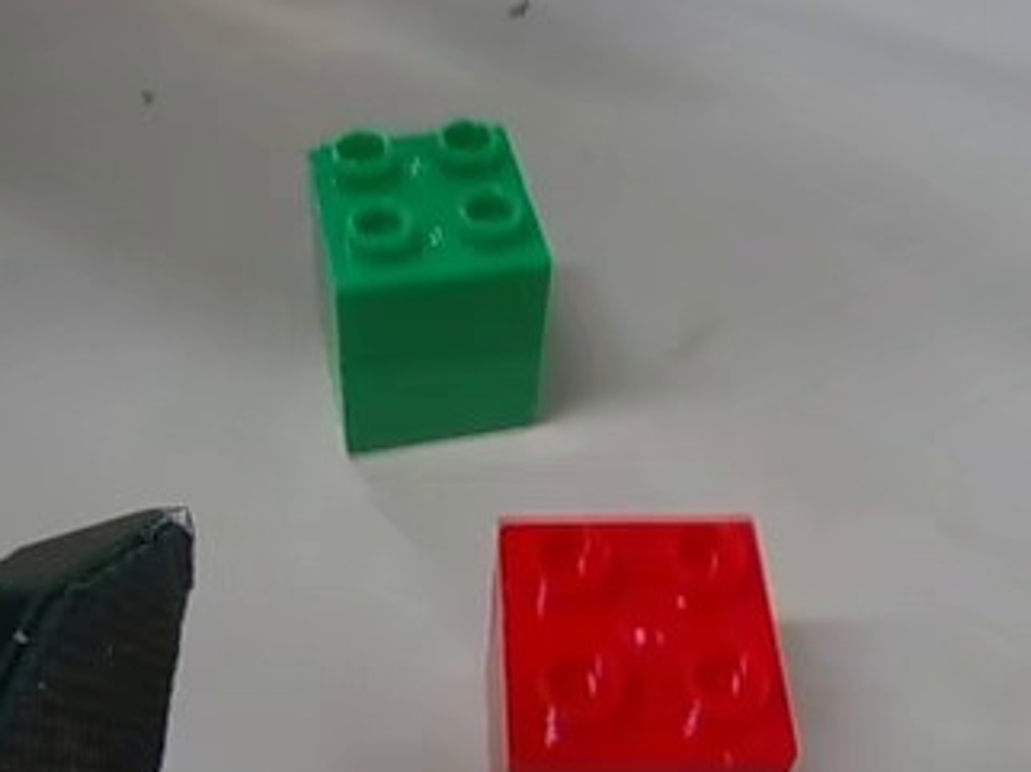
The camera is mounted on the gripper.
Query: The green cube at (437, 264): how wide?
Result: 3.0 centimetres.
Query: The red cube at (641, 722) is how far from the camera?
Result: 13.2 centimetres.
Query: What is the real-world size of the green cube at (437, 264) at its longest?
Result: 4.4 centimetres.
